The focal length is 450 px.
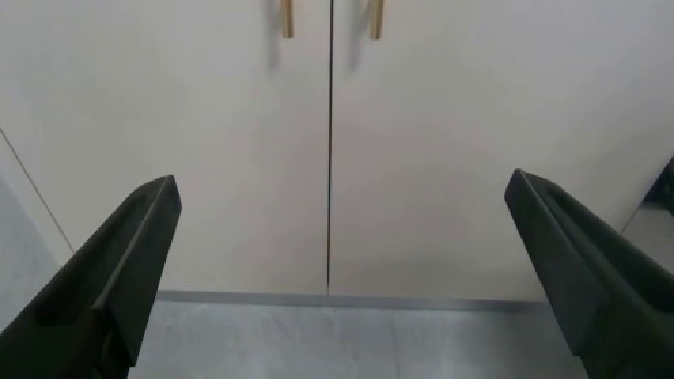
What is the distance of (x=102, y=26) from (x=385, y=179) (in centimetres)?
32.4

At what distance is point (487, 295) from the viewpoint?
2.222 feet

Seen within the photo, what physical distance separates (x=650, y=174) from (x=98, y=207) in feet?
2.16

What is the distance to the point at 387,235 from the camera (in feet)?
1.90

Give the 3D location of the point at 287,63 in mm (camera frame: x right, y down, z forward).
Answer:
(-47, -119, 421)

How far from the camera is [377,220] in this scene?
56.0 cm

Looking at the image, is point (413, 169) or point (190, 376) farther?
point (190, 376)

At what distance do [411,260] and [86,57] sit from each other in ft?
1.48

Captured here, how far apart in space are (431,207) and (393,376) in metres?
0.31

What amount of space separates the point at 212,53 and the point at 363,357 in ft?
1.70

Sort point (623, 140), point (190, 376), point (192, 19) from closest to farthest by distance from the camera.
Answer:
1. point (192, 19)
2. point (623, 140)
3. point (190, 376)

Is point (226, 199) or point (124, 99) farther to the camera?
point (226, 199)

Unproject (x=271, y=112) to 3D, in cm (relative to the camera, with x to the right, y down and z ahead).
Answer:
(-6.8, -7.9, 45.5)

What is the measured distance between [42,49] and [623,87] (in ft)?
1.84

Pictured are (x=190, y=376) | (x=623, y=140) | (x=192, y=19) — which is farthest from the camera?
(x=190, y=376)

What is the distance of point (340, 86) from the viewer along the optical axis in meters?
0.44

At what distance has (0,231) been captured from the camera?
53.3cm

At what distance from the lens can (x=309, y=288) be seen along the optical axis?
64.7cm

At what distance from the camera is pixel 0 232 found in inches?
20.98

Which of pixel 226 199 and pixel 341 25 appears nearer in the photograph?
pixel 341 25

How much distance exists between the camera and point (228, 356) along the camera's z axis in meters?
0.70

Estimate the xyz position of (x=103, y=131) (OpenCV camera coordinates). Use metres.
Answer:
(-0.251, -0.063, 0.467)

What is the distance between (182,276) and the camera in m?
0.64
